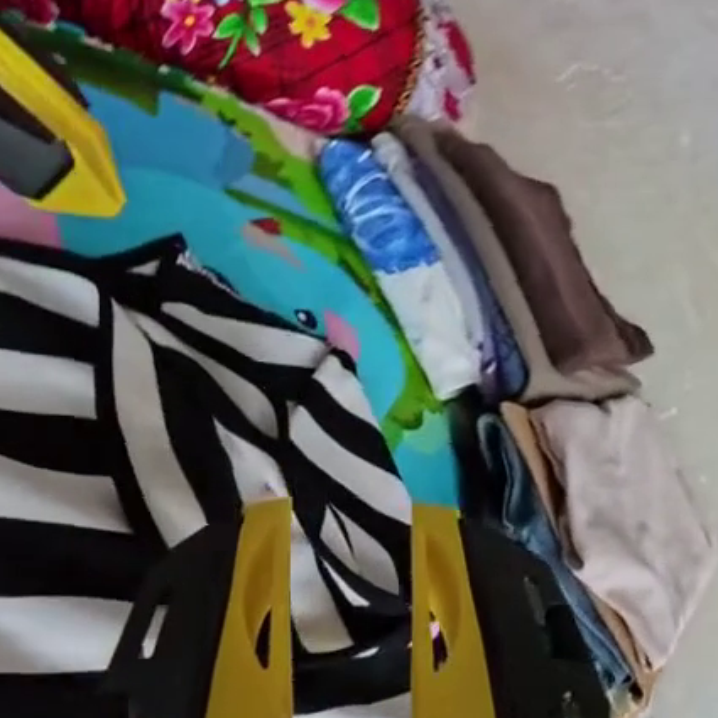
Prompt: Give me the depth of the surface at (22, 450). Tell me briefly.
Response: Roughly 21.0 centimetres from the viewpoint.

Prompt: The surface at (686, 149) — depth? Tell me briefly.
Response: Estimated at 73.6 centimetres.

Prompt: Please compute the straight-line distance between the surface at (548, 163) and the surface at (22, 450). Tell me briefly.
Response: Around 97.0 centimetres, point to point.

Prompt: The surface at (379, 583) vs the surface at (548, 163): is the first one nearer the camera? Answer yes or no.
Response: yes

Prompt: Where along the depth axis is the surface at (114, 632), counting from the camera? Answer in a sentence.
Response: The surface at (114, 632) sits about 18.1 centimetres away.

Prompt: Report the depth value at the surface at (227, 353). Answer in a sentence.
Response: That's 36.1 centimetres.

